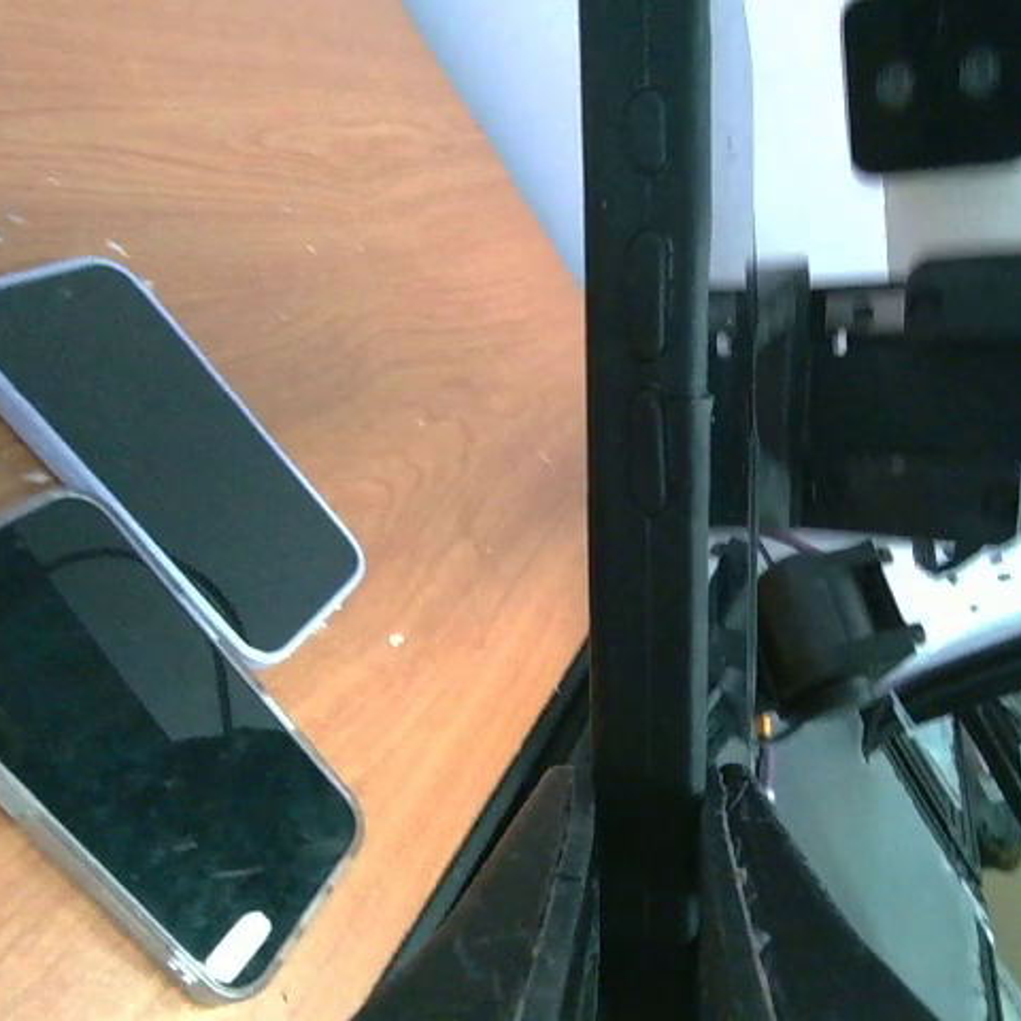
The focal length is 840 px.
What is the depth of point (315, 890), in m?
0.264
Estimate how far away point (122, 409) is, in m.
0.278
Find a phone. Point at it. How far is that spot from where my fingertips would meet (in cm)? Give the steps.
Where the fingertips would meet: at (645, 817), depth ≈ 9.5 cm
Phone: at (122, 734), depth ≈ 23.4 cm
Forward = object depth - fingertip depth = 23.4 - 9.5 = 13.9 cm
Right of the fingertips ≈ -14.7 cm
Down from the fingertips ≈ 2.8 cm
Straight-line distance = √(forward² + right² + down²) = √(13.9² + (-14.7)² + 2.8²) = 20.4 cm
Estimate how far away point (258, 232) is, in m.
0.394
